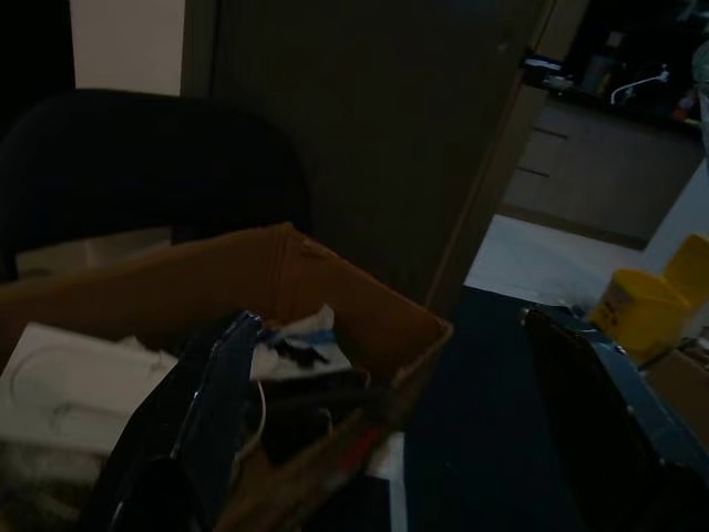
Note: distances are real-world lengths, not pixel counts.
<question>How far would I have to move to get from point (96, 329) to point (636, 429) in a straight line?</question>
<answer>They're about 51.5 centimeters apart.</answer>
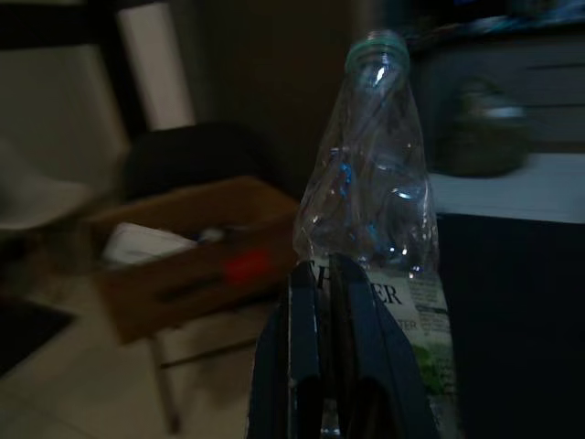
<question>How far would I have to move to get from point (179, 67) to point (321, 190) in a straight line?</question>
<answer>They're about 99.0 centimeters apart.</answer>
